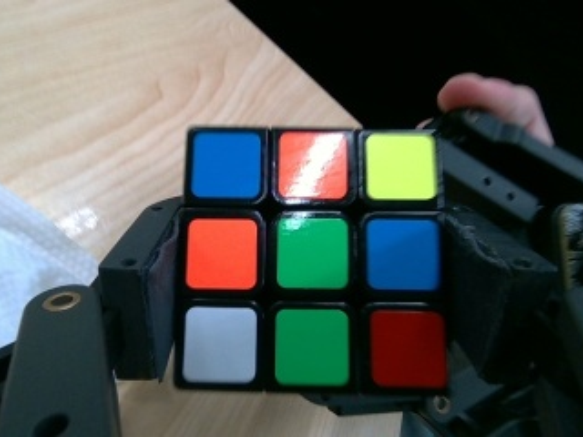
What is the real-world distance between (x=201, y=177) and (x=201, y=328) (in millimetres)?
33

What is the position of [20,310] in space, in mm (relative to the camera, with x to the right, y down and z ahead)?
(-105, 36, 145)

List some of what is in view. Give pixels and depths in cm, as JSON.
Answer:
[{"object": "cube", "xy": [312, 261], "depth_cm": 8.7}]

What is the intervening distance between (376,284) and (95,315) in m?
0.055

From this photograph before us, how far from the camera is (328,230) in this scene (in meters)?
0.088

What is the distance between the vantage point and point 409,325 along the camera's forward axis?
0.084 metres

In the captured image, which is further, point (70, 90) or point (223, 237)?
point (70, 90)

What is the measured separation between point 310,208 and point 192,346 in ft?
0.129

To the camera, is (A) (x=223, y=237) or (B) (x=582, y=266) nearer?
(A) (x=223, y=237)

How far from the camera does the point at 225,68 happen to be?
0.340 meters

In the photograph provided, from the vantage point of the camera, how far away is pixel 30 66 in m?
0.213

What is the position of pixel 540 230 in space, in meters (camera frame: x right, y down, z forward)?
(0.084, 0.004, 0.140)

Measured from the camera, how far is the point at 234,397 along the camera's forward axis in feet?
0.591

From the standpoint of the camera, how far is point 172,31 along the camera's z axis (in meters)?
0.322

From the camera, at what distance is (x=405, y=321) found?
0.276 ft

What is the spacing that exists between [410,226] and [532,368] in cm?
3.4

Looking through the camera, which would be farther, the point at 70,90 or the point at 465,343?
the point at 70,90

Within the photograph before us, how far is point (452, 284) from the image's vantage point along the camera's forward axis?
3.36 inches
